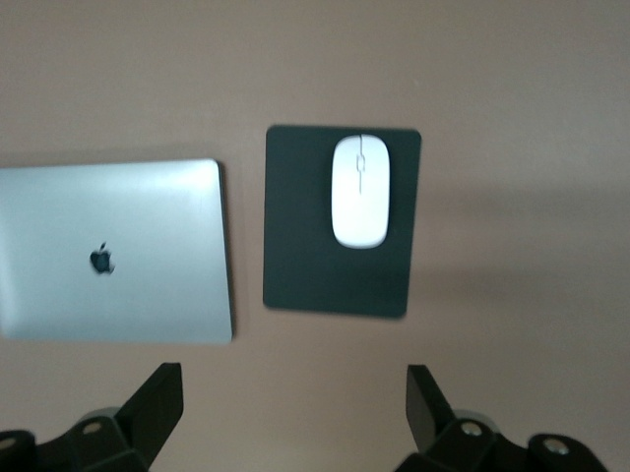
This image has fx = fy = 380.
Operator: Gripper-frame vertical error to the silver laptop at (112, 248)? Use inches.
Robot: up: 1.1 inches
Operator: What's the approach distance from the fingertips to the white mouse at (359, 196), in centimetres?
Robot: approx. 23.4 centimetres
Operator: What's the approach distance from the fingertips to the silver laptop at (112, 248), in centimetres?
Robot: approx. 28.5 centimetres
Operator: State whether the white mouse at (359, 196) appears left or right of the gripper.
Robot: right
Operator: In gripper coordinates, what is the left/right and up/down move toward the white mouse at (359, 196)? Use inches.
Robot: right: 2.1 inches, up: 3.4 inches
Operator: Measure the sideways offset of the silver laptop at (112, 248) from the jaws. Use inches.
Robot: left: 9.1 inches
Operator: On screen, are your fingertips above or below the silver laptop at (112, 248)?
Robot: below
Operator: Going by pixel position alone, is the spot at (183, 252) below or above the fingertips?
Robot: above
